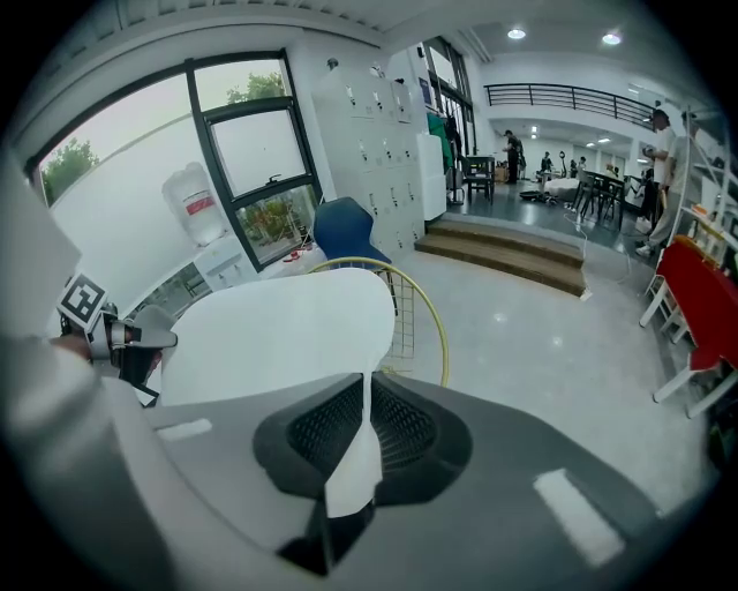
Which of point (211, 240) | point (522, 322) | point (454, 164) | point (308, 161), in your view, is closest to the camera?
point (211, 240)

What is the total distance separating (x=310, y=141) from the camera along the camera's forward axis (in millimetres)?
1383

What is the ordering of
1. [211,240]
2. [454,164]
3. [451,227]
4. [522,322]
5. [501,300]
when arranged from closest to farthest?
1. [211,240]
2. [522,322]
3. [501,300]
4. [451,227]
5. [454,164]

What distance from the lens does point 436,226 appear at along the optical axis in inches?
80.62

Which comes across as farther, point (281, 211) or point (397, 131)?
point (281, 211)

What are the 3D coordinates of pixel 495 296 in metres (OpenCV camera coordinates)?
(1.009, 0.045, 1.219)

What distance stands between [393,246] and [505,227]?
140.3 centimetres

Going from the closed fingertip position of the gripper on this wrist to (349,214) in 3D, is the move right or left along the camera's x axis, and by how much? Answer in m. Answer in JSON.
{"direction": "left", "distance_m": 0.129}

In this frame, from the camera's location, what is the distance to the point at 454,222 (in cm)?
206.6

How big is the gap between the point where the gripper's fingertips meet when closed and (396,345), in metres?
1.04

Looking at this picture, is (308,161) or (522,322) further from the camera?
(308,161)

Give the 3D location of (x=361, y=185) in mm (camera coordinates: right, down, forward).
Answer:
(-60, -854, 1294)

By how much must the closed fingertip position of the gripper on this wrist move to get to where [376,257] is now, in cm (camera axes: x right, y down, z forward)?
(5.8, -27.4, 106.5)

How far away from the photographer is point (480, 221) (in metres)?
1.90

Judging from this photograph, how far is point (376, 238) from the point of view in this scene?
5.171ft

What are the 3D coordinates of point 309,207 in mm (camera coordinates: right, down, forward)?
(-669, -940, 1809)

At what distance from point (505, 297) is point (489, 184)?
7.521 ft

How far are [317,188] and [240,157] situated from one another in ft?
2.72

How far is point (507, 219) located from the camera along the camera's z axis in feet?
5.65

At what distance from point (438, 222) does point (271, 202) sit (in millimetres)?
2006

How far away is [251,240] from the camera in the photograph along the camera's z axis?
1471mm

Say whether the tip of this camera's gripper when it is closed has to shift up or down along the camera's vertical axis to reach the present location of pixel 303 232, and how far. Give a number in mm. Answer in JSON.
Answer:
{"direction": "up", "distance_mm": 618}

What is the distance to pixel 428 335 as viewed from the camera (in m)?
1.09

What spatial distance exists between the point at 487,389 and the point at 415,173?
1979mm

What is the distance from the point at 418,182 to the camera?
5.611 ft

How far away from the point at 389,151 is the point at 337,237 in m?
0.95

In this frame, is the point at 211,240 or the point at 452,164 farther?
the point at 452,164
